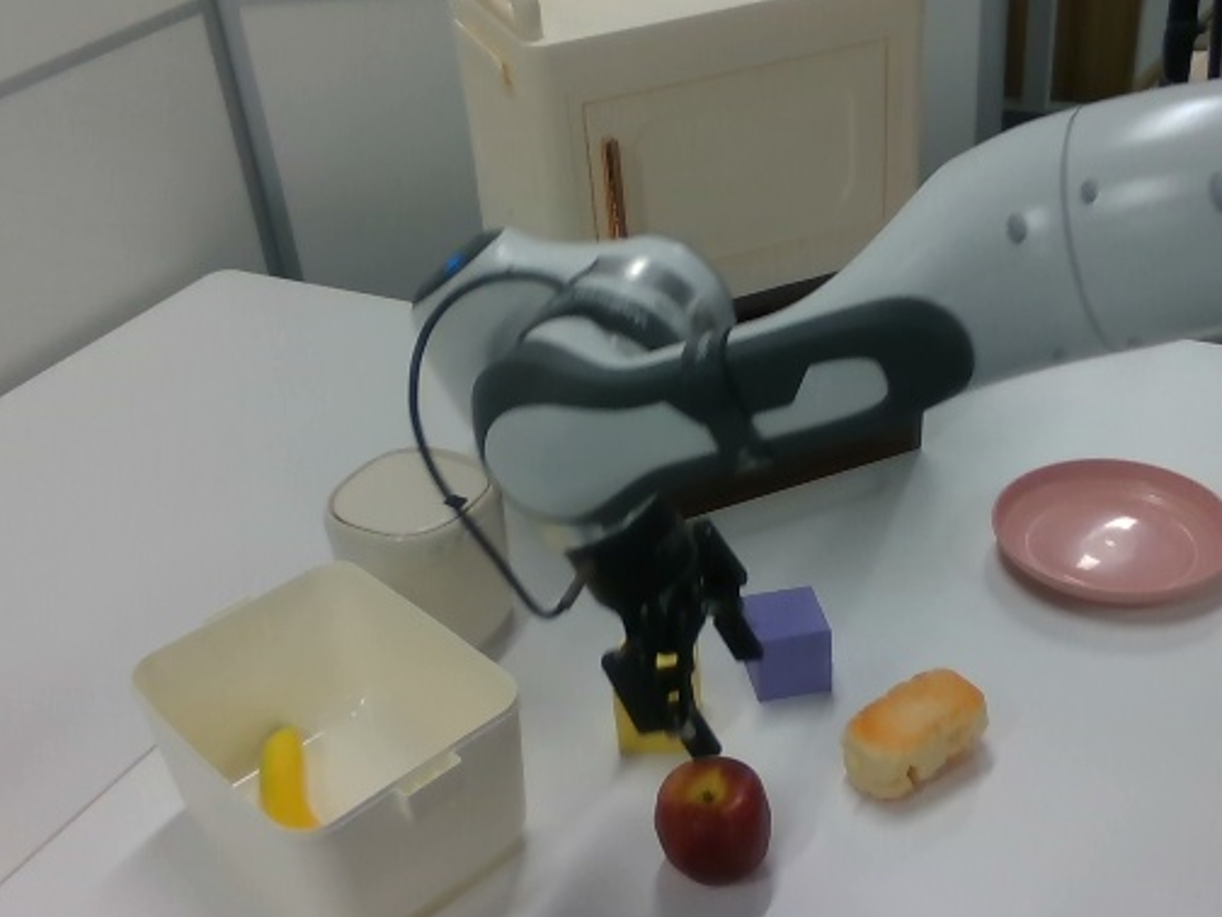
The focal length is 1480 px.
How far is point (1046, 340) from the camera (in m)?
0.65
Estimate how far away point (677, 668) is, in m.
0.91
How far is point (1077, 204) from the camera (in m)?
0.61
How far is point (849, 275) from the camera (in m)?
0.66
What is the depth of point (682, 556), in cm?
89.5
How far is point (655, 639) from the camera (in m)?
0.90
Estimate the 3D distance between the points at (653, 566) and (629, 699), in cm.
8.3
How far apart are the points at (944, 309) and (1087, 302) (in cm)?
5.9
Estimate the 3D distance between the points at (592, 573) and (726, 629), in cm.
14.1
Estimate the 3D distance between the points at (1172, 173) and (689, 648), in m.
0.43
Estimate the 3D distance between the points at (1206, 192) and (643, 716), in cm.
46.6
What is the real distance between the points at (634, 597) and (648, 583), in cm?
1.3
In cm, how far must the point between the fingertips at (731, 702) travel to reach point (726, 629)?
5.1
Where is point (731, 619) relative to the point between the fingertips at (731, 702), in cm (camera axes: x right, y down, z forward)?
0.1, -5.2, 1.7
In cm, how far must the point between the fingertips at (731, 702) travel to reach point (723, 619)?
5.6
